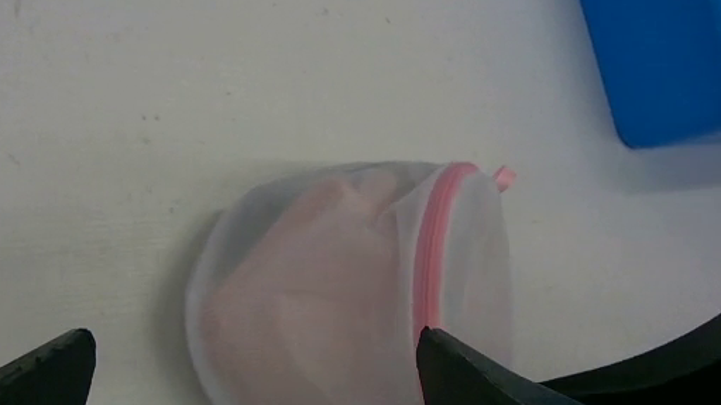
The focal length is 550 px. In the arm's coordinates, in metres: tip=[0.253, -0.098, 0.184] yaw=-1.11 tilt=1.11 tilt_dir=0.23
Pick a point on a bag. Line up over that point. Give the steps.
Bag: pixel (322, 347)
Where the gripper would land: (136, 346)
Gap right in the picture ≈ 0.074 m
Gap up in the picture ≈ -0.001 m
Picture right, in the arm's axes = (cos(yaw), sin(yaw)) = (cos(-1.11), sin(-1.11)) = (0.445, -0.896)
Picture up, in the arm's axes = (-sin(yaw), cos(yaw)) = (0.896, 0.445)
Move = gap right × picture right + gap up × picture up = 0.074 × (0.445, -0.896) + (-0.001) × (0.896, 0.445) = (0.032, -0.067) m
New position = tip + move = (0.253, -0.098) + (0.032, -0.067) = (0.285, -0.165) m
Length of the move = √(0.032² + (-0.067)²) = 0.074 m
Lined up already (within 0.02 m)? 0.074 ≥ 0.02, so no
